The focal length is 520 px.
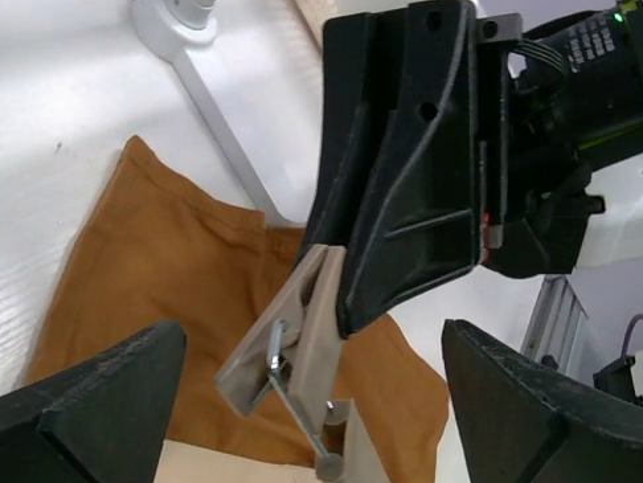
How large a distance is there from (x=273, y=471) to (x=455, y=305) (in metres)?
0.319

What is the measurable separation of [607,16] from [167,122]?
27.2 cm

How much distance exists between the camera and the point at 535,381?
0.300 feet

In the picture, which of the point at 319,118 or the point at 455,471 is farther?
the point at 319,118

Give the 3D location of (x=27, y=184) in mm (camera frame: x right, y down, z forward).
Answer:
(-159, -30, 282)

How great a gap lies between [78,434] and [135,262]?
0.757 ft

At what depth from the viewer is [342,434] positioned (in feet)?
0.541

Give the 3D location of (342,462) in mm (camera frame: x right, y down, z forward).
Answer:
(7, 70, 161)

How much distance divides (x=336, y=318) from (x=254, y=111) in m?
0.317

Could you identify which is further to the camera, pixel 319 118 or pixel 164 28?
pixel 319 118

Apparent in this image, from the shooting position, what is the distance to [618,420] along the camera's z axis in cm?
7.2

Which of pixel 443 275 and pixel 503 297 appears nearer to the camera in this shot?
pixel 443 275

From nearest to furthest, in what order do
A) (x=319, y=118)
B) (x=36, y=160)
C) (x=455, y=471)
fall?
(x=36, y=160) → (x=455, y=471) → (x=319, y=118)

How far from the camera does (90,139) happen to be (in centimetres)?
32.0

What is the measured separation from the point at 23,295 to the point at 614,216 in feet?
1.055

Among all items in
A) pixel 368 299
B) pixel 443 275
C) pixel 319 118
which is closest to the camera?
pixel 368 299

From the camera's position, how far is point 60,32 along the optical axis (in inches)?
13.10

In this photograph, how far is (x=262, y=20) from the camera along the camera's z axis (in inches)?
19.53

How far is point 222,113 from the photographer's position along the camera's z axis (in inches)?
15.15

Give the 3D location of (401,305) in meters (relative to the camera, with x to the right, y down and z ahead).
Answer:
(0.076, 0.061, 0.490)

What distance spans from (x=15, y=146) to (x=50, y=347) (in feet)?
0.369

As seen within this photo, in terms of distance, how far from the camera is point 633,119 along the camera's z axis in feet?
0.761

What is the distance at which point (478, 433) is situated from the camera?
0.364 feet
